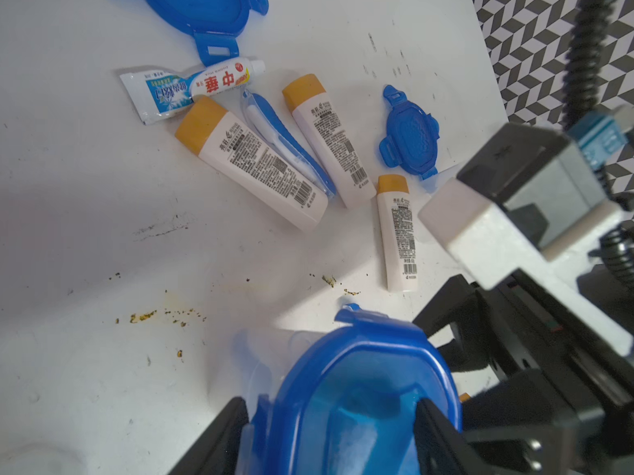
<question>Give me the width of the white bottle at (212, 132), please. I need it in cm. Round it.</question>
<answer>Width-wise, the white bottle at (212, 132) comes in at 4 cm.</answer>
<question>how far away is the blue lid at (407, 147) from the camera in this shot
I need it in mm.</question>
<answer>Seen from the camera, the blue lid at (407, 147) lies at a depth of 333 mm.</answer>
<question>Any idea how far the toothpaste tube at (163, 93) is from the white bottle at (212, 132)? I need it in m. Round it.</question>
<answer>Measured in 3D, the distance from the toothpaste tube at (163, 93) to the white bottle at (212, 132) is 0.04 m.</answer>
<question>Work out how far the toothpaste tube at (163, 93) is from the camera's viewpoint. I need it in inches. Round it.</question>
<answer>The toothpaste tube at (163, 93) lies at roughly 8 in from the camera.</answer>
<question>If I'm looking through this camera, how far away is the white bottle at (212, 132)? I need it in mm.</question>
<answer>The white bottle at (212, 132) has a depth from the camera of 197 mm.</answer>
